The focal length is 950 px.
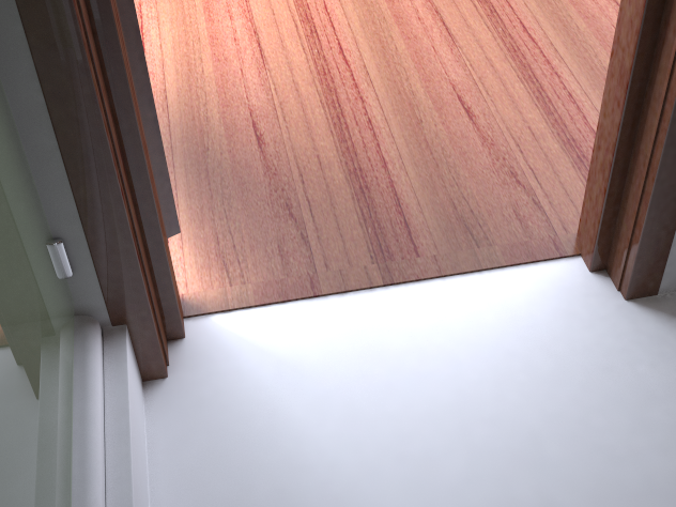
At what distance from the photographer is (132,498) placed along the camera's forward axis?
3.81ft

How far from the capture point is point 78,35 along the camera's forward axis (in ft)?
3.50

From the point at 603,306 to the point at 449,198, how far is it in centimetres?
37

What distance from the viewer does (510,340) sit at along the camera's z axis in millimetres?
1494

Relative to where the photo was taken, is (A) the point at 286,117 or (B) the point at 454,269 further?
(A) the point at 286,117

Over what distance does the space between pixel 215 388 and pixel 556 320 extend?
0.55 metres

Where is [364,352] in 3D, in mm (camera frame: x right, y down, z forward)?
(41, 156, 1487)

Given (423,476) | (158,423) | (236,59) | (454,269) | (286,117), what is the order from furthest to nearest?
1. (236,59)
2. (286,117)
3. (454,269)
4. (158,423)
5. (423,476)

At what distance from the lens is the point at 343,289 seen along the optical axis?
159 centimetres

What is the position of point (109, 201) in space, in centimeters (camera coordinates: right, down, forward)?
(-29, -7, 122)

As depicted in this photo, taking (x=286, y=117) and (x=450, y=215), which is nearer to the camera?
(x=450, y=215)

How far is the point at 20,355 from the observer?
0.96 metres

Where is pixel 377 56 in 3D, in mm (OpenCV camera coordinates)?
(88, -439, 2123)

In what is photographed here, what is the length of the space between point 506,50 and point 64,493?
1.45 metres

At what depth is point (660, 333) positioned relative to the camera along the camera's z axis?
4.90 ft

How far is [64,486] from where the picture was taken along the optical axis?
1.07 metres

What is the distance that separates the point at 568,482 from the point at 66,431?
669 mm

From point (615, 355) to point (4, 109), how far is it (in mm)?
946

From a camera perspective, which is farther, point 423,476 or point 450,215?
point 450,215

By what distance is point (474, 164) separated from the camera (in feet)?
5.99

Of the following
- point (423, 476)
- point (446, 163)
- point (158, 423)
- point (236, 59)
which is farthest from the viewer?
point (236, 59)

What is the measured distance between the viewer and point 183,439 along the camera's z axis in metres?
1.38

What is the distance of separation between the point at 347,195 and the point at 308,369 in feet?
1.38
